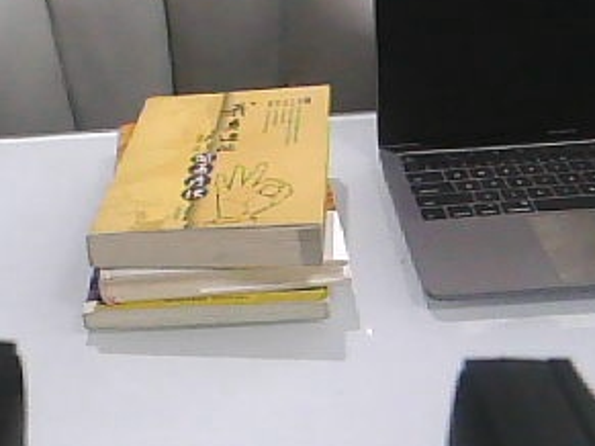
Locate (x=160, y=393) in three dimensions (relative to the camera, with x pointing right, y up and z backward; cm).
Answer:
(-7.8, -9.7, -57.3)

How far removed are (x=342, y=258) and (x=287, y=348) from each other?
6.5 cm

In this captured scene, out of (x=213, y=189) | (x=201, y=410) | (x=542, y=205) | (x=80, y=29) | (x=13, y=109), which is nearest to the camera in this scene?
(x=201, y=410)

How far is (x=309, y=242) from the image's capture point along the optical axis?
60.4cm

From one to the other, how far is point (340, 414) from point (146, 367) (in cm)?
12.1

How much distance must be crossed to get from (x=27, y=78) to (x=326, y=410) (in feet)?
2.073

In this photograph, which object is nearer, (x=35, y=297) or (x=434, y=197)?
(x=35, y=297)

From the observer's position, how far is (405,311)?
63.3 cm

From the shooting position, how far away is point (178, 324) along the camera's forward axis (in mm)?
625

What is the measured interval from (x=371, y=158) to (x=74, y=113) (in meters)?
0.437

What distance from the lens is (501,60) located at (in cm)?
79.3

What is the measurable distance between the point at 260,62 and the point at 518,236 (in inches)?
21.07

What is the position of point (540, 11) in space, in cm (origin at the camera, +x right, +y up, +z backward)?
(18.7, 16.4, -78.1)

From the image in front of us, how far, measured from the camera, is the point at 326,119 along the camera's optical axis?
72.1 centimetres

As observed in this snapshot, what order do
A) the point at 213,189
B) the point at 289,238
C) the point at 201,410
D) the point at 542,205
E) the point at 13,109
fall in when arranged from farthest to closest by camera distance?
the point at 13,109 → the point at 542,205 → the point at 213,189 → the point at 289,238 → the point at 201,410

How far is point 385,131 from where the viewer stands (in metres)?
0.808

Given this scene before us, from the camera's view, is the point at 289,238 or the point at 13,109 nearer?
the point at 289,238

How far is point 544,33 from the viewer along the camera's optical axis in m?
0.788

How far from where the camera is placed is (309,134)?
0.703 meters

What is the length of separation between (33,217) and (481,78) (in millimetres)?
365

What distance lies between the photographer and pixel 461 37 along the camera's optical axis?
2.573 feet

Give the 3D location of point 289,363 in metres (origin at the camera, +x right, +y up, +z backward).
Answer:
(-0.005, -0.082, -0.593)

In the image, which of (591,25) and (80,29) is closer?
(591,25)
